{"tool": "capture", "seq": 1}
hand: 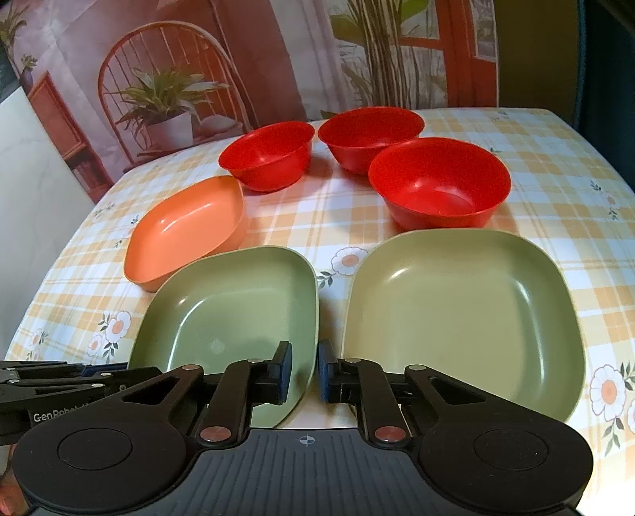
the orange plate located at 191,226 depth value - 33 centimetres
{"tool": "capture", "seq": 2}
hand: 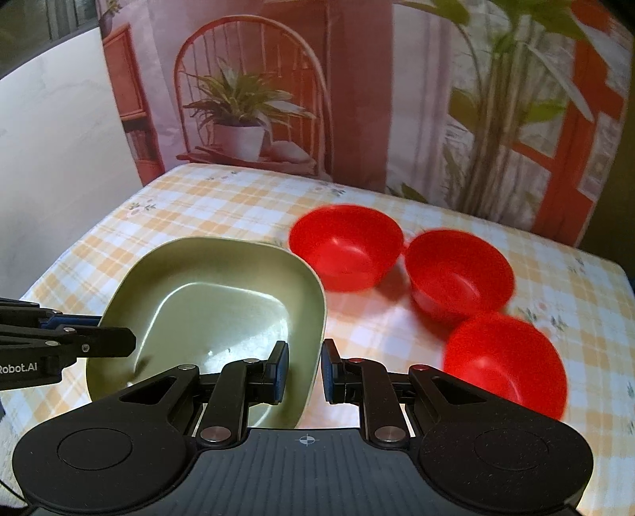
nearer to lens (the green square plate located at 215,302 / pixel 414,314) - The green square plate located at 215,302
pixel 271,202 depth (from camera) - 44 centimetres
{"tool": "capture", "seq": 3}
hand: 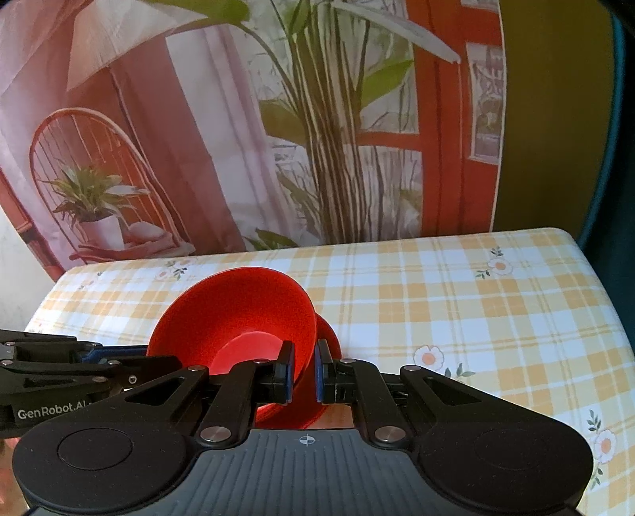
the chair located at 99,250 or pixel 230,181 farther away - The chair located at 99,250
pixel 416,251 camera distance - 33 centimetres
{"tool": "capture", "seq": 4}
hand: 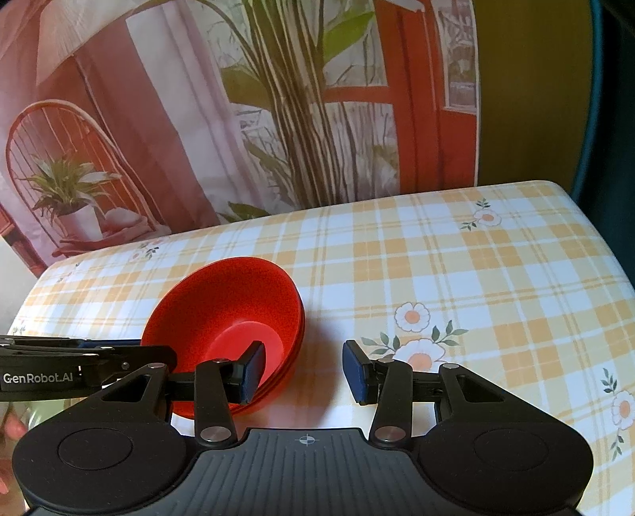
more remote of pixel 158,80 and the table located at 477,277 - Pixel 158,80
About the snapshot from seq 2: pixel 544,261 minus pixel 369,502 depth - 28 centimetres
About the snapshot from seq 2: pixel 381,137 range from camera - 47 centimetres
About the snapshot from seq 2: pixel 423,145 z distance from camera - 44 centimetres
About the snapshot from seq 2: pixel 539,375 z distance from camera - 18 centimetres
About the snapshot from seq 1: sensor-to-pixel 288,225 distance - 29 centimetres
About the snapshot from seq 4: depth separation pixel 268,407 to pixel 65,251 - 39 centimetres
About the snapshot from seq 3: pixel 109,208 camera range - 48 centimetres
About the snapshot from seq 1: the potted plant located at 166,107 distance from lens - 56 centimetres
